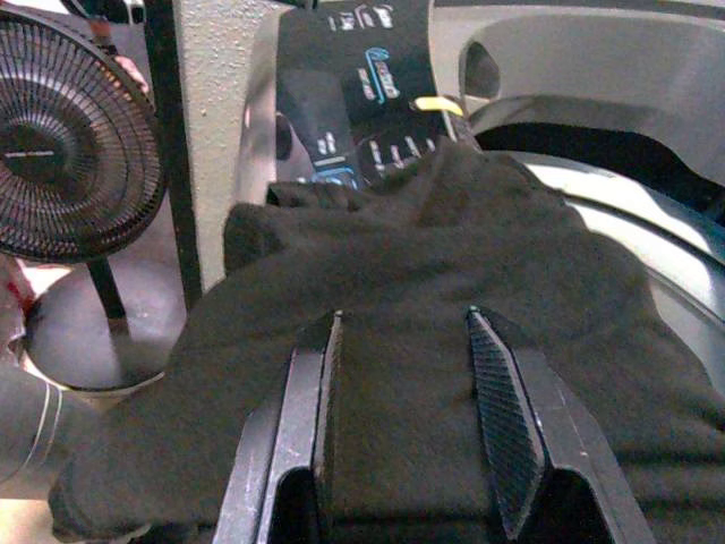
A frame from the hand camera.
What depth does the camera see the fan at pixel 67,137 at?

23.5 inches.

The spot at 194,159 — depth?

22.0 inches.

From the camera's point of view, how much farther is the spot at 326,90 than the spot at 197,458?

5.1 inches.

